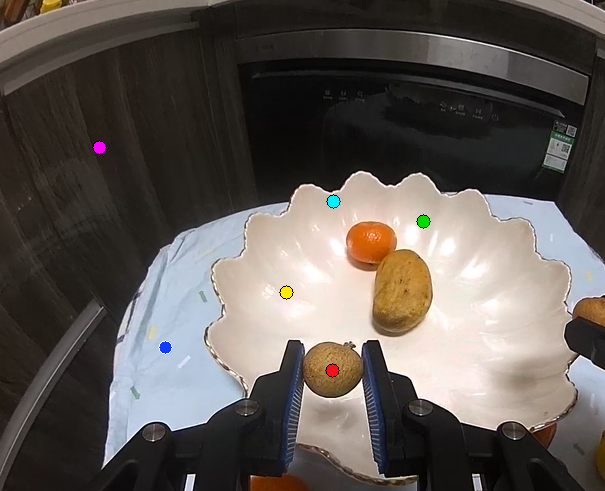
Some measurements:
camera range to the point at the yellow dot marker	0.264 m
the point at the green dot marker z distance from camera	0.301 m
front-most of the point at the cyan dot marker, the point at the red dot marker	the point at the red dot marker
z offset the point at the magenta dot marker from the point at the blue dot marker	0.096 m
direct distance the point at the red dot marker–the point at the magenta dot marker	0.414 m
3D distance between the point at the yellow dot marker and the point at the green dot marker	0.156 m
